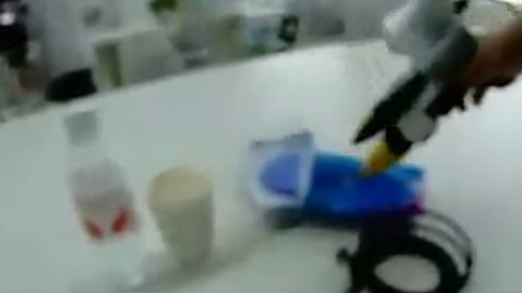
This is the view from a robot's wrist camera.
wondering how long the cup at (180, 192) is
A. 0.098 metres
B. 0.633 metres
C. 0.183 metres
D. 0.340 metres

A.

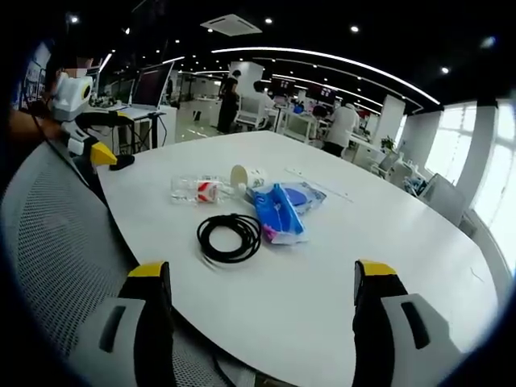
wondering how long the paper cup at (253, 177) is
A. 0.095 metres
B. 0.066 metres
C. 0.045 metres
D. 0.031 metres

A.

